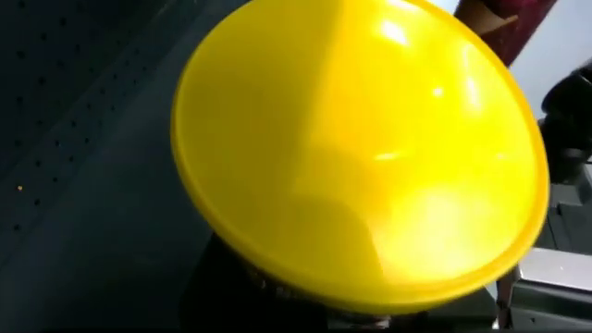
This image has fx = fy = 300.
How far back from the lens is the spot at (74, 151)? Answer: Close to 307mm.
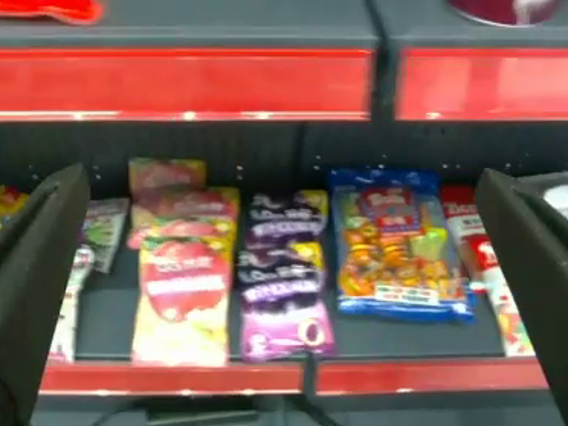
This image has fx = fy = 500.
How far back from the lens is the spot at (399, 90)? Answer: Close to 296mm.
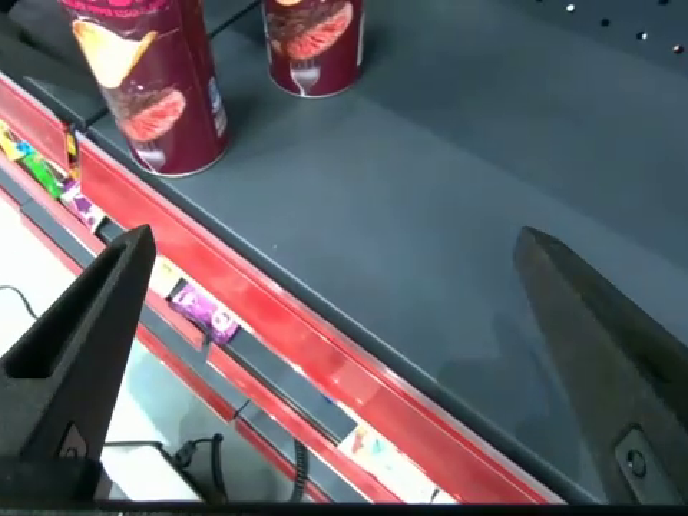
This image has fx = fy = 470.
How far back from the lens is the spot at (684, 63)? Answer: Close to 345mm.
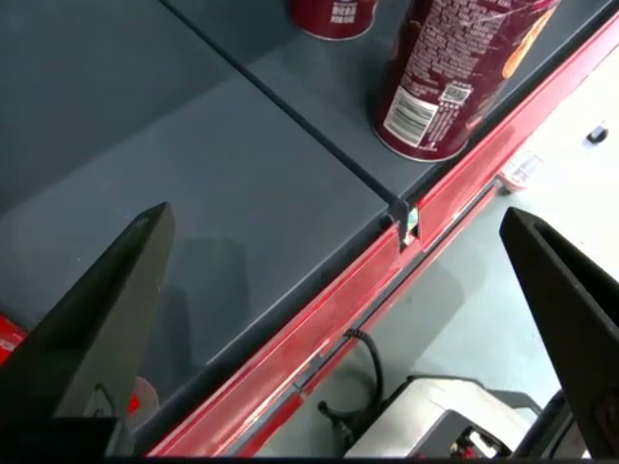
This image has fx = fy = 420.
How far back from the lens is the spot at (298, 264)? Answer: Close to 225mm.
